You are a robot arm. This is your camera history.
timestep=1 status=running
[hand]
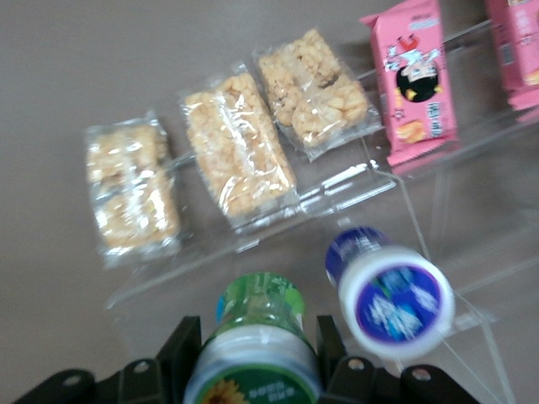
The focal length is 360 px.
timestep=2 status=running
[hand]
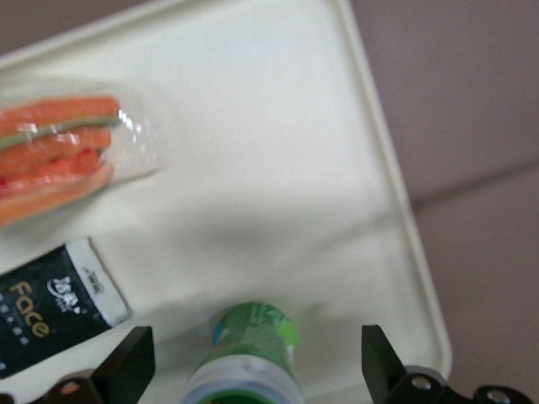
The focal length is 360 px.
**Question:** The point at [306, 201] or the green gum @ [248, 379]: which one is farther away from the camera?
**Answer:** I think the point at [306, 201].

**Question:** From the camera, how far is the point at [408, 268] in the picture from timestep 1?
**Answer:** I'd say 0.17 metres.

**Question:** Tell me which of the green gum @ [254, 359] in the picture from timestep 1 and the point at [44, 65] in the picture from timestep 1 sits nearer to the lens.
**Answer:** The green gum @ [254, 359] in the picture from timestep 1, by the look of it.

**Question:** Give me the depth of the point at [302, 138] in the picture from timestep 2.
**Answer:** Looks like 0.20 metres.

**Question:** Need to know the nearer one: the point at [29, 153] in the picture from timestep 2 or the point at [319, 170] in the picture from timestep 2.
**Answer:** The point at [29, 153] in the picture from timestep 2, I think.

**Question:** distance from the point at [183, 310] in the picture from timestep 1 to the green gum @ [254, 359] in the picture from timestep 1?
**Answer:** Best guess: 0.25 metres.

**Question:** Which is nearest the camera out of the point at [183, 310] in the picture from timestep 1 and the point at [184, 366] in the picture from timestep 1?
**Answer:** The point at [184, 366] in the picture from timestep 1 is closer.

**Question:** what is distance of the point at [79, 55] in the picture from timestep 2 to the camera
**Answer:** 0.21 metres, roughly.

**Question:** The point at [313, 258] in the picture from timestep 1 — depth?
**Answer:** It's roughly 0.34 metres from the lens.

